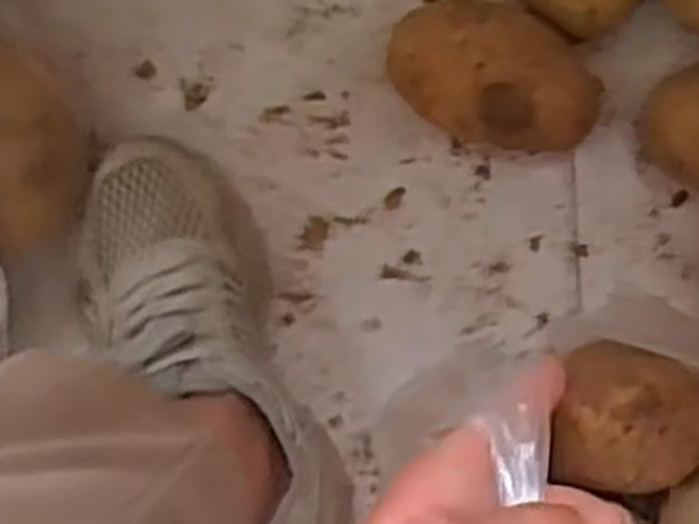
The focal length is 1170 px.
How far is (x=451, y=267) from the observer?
0.668 m

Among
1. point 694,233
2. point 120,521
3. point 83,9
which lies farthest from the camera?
point 83,9

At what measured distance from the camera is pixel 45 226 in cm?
63.5

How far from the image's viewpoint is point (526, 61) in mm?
611

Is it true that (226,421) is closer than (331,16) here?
Yes

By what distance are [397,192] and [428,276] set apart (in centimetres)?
5.2

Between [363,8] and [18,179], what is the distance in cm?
21.4

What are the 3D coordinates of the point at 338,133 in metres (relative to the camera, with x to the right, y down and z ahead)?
(-0.005, -0.075, 0.677)

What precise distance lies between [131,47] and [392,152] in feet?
0.539

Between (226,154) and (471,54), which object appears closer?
(471,54)

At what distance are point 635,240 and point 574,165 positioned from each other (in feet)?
0.180

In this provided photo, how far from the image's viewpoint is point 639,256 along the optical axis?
2.121 feet

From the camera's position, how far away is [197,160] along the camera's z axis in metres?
0.664

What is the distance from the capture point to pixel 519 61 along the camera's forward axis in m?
0.608

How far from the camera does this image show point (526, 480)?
0.923ft

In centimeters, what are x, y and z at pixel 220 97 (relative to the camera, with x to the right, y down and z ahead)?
(-7.3, -9.6, 68.6)

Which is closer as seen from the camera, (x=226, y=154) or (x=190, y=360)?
(x=190, y=360)

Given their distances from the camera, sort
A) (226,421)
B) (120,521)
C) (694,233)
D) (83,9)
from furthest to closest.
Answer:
(83,9) > (694,233) > (226,421) > (120,521)

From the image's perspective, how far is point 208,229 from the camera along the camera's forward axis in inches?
25.10

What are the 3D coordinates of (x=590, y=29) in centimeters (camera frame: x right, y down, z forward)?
(13.3, -12.9, 62.9)

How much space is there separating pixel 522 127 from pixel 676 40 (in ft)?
0.389

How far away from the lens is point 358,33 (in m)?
0.680

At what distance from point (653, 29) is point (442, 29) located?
0.446ft
